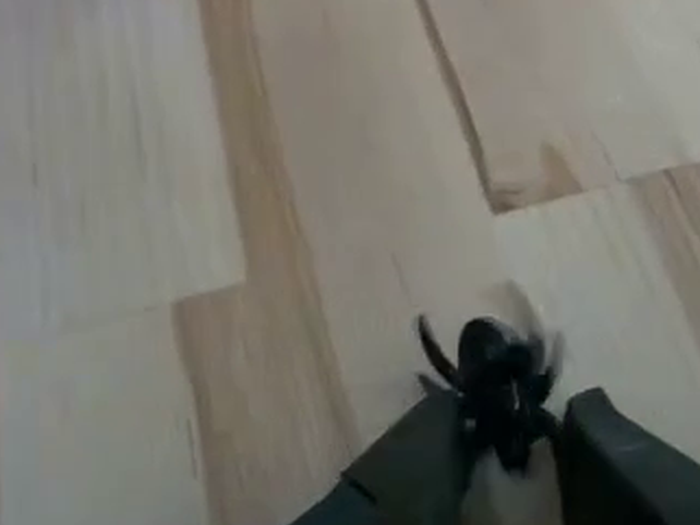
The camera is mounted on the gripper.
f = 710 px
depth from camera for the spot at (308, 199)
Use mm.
I'd estimate 114 mm.
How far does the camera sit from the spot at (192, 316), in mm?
Approximately 108 mm.
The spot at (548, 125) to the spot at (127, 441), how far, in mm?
I get 79 mm.
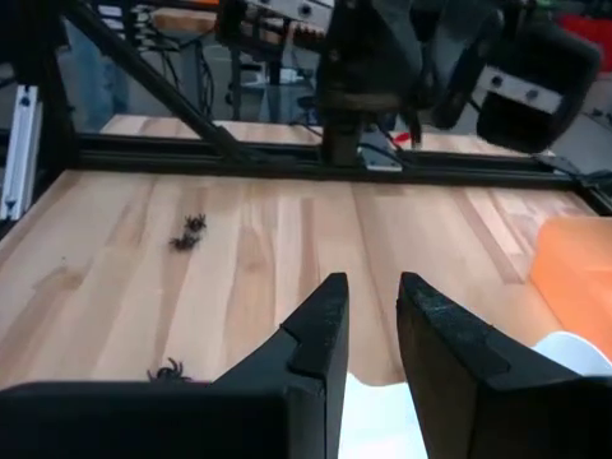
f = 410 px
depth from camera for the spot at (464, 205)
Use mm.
I'd estimate 545 mm.
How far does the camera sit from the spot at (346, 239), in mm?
Approximately 473 mm.
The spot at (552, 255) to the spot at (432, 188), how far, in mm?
I get 212 mm.
